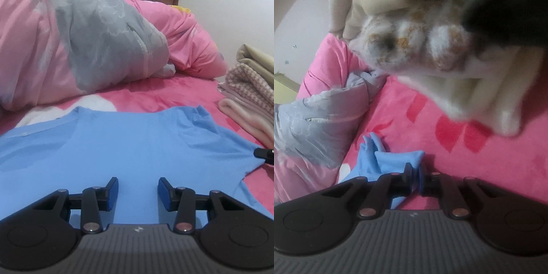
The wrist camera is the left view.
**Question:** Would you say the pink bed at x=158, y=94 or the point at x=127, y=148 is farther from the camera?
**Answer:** the pink bed at x=158, y=94

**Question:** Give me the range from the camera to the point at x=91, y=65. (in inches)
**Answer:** 10.8in

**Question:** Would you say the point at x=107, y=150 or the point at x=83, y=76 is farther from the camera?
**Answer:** the point at x=83, y=76

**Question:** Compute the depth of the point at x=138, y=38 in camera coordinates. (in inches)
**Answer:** 10.8in

